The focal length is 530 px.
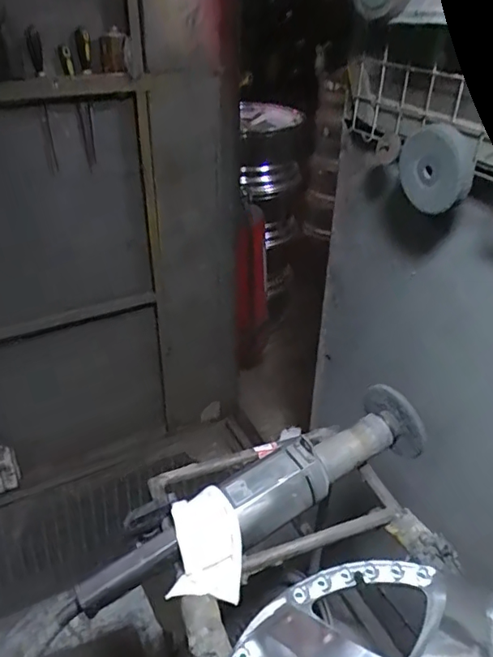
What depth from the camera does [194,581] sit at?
63.7cm

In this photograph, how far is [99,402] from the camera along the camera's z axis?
1.748 m

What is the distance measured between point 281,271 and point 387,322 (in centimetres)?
127.3

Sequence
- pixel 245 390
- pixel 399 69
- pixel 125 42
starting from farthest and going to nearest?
pixel 245 390 > pixel 125 42 > pixel 399 69

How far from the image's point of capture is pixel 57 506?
4.999ft

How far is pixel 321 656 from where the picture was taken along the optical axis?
60.2 cm

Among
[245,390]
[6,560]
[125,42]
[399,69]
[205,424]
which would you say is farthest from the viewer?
[245,390]

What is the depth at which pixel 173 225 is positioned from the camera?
139.9cm

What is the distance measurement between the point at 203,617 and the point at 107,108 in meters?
1.191

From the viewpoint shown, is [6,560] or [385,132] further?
[6,560]

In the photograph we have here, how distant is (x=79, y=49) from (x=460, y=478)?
1.129m

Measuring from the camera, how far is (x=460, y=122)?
2.318 feet

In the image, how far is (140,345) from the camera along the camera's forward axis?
66.18 inches

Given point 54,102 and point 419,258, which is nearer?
point 419,258

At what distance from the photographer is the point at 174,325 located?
1677 mm

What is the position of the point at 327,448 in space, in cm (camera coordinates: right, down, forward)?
(12.0, 17.9, 78.4)

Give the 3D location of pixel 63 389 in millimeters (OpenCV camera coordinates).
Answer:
(-574, 192, 1656)

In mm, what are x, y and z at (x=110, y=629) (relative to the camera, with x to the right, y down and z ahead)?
(-333, 736, 1294)

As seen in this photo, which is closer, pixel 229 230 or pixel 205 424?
pixel 229 230

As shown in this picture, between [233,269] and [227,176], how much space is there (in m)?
0.300

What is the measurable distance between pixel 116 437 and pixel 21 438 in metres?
0.311

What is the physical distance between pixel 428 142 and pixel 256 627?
64.7 cm

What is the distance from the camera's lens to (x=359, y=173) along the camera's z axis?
3.022 feet
